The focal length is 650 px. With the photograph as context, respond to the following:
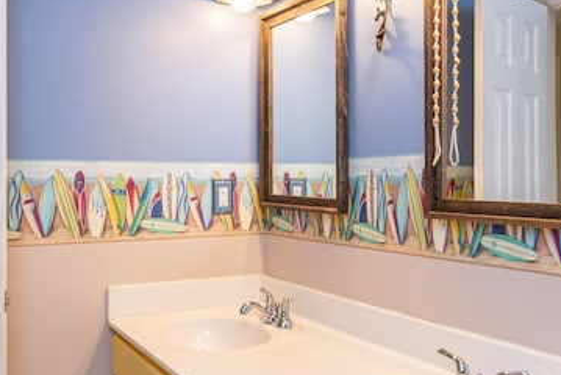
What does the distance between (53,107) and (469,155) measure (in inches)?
51.7

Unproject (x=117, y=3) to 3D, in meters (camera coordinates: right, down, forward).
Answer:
(-0.53, -0.60, 2.17)

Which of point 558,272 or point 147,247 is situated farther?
point 147,247

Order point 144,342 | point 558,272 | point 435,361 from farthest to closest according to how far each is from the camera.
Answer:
point 144,342
point 435,361
point 558,272

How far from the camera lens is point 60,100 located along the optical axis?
2.10 meters

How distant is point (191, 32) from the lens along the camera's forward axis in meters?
2.27

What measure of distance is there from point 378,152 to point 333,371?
61 centimetres

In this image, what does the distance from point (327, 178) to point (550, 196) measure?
849 mm

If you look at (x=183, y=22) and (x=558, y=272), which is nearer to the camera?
(x=558, y=272)

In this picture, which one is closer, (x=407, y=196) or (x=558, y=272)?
(x=558, y=272)

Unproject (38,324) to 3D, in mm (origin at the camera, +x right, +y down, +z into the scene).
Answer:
(-751, 427, 2094)

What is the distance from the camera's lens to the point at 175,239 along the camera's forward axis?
2268 millimetres

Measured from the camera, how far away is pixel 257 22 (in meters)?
2.36

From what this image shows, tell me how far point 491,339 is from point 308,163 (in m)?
0.89

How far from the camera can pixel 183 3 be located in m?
2.26

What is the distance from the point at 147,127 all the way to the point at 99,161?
0.63ft

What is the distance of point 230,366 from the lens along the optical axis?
1.61 m

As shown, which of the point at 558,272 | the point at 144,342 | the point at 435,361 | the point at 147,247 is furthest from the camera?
the point at 147,247

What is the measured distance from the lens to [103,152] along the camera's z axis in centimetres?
216

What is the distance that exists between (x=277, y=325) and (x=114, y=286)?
0.56 meters

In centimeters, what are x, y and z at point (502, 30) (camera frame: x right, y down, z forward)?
(49, -34, 139)

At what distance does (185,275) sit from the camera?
7.47 feet

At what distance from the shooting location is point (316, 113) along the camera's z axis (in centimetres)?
206
